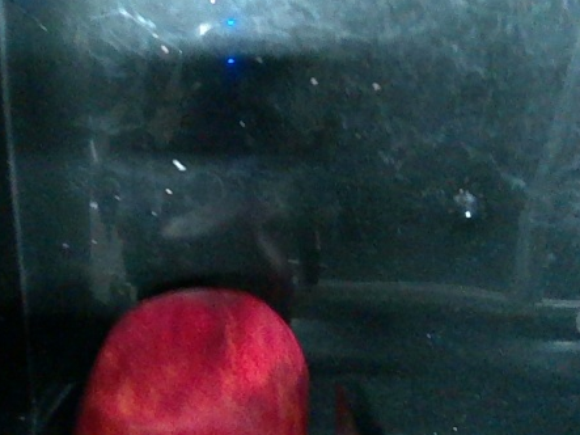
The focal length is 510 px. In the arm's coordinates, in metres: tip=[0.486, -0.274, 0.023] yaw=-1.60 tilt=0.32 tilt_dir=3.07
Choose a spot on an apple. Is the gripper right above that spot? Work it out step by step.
Apple: pixel (191, 405)
Where the gripper would land: (212, 350)
Offset right in the picture ≈ -0.001 m
Offset up in the picture ≈ 0.027 m, ignoring height (the point only appears below the landing spot because of the viewpoint)
Picture right, in the arm's axes = (cos(yaw), sin(yaw)) = (cos(-1.60), sin(-1.60)) = (-0.029, -1.000)
Picture up, in the arm's axes = (-sin(yaw), cos(yaw)) = (1.000, -0.029)
Move = offset right × picture right + offset up × picture up = -0.001 × (-0.029, -1.000) + 0.027 × (1.000, -0.029) = (0.027, 0.000) m
New position = tip + move = (0.486, -0.274) + (0.027, 0.000) = (0.513, -0.274) m
Distance to move = √(0.027² + 0.000²) = 0.027 m
Lined up (within 0.02 m)? 0.027 ≥ 0.02, so no
